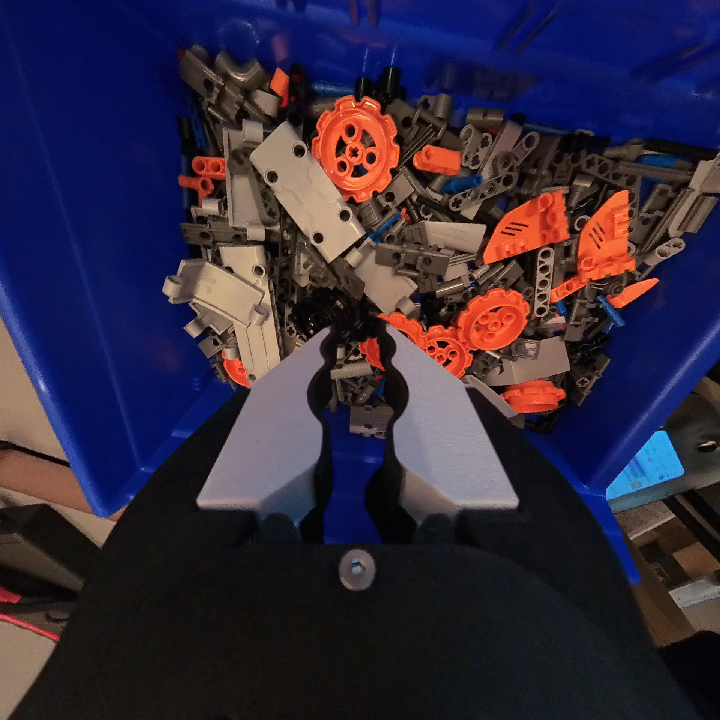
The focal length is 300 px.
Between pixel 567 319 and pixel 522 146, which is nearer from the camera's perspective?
pixel 522 146

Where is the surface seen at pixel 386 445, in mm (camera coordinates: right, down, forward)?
(7, 21, 76)

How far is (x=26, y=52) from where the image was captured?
8.5 centimetres

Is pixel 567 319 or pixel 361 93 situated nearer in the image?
pixel 361 93

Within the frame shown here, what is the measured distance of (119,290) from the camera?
13.0cm

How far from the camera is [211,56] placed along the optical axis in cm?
13.2

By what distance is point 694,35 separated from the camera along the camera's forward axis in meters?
0.080

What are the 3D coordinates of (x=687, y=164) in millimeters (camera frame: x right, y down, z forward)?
(159, -95, 147)

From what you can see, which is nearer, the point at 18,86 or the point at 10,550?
the point at 18,86

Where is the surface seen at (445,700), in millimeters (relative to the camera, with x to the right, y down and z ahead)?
(11, 42, 37)

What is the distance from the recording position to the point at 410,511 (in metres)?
0.073

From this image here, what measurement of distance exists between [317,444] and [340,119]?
0.456 feet

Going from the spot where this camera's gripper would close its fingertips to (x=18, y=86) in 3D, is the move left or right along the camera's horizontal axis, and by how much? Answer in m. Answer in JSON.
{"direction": "left", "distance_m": 0.096}

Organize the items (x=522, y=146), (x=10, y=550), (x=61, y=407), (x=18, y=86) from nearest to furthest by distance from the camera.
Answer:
1. (x=18, y=86)
2. (x=61, y=407)
3. (x=522, y=146)
4. (x=10, y=550)

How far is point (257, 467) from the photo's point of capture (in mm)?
70

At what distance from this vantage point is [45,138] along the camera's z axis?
94 mm

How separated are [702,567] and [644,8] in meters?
2.095

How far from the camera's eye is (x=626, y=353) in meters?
0.183

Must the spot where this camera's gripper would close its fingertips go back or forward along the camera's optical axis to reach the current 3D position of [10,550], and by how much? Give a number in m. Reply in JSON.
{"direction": "forward", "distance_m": 0.095}

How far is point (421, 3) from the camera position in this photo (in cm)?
8.5

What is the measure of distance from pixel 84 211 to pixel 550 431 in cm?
29.5

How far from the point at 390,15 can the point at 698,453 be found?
1.051 feet

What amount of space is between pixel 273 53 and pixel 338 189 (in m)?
0.055

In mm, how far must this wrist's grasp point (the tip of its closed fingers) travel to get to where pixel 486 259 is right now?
75

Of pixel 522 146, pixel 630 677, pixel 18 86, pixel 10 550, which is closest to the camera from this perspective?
pixel 630 677

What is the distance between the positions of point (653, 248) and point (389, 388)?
0.175 m

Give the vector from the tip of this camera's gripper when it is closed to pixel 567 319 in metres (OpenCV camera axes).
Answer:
(0.127, -0.009, 0.033)
